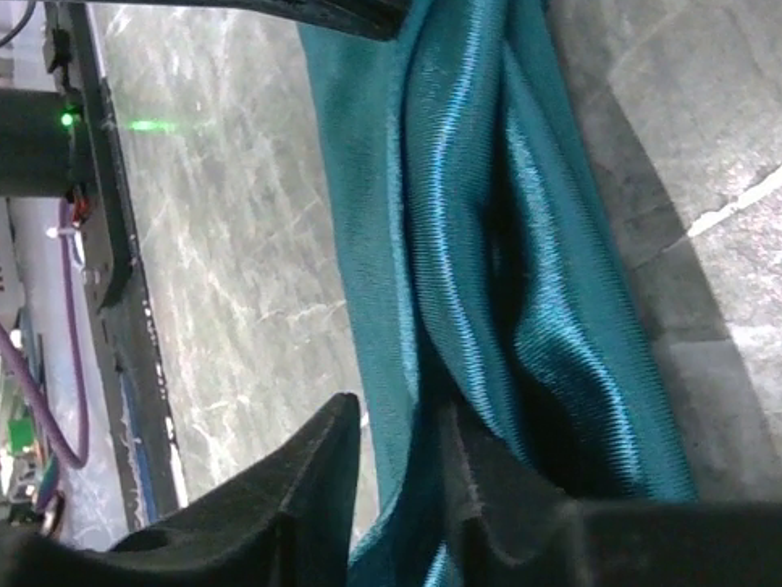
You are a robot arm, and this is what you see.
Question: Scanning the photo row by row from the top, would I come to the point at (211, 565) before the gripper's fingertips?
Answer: no

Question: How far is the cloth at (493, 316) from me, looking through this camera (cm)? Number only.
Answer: 12.8

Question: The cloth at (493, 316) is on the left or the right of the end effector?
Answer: right

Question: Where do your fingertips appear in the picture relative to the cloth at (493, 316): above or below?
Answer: below

